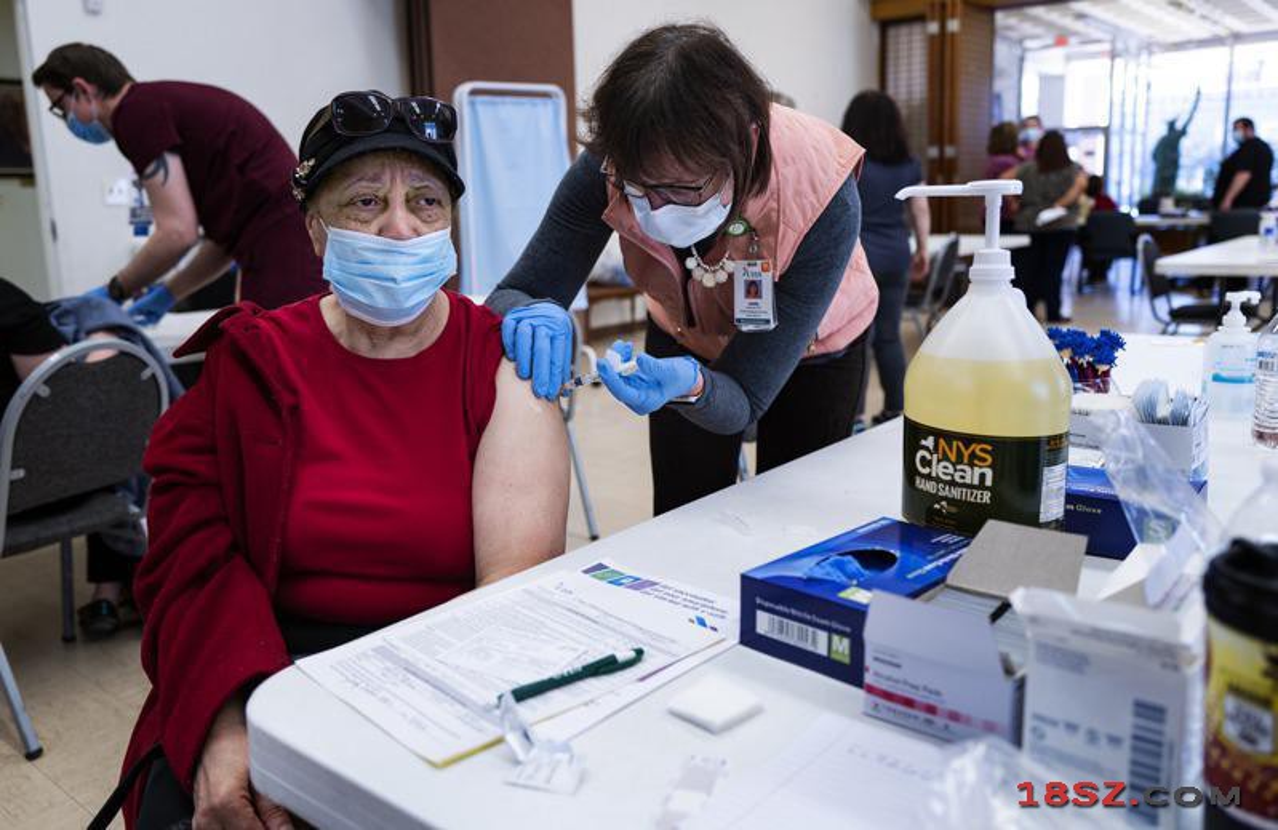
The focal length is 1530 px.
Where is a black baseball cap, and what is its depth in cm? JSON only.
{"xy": [376, 135], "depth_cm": 150.4}
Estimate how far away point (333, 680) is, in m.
1.132
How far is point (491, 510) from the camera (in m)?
1.510
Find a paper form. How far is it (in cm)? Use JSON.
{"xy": [515, 650], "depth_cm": 115.3}
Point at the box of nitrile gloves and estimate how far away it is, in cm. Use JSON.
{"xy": [838, 592], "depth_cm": 109.4}
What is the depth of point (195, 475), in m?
1.455
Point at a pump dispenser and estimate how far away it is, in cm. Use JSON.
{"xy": [986, 397], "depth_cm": 122.3}
